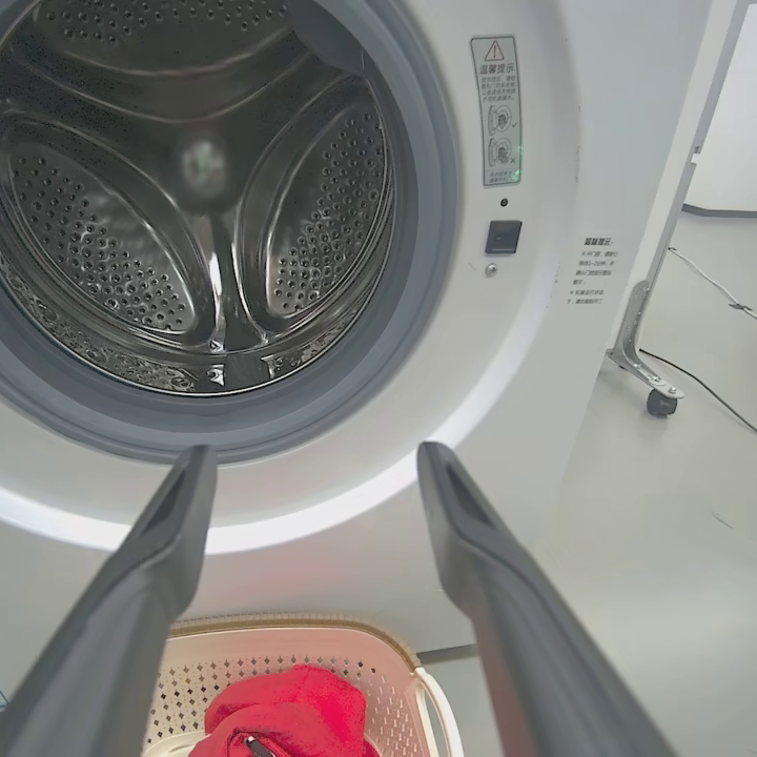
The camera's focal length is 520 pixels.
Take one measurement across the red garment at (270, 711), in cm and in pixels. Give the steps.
Physical size: about 12.4 cm
Edges: (207, 711), (364, 711)
Size in the image = 364 - 207 = 157 px
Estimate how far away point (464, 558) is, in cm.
7.9
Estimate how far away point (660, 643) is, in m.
0.570
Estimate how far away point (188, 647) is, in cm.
42.9
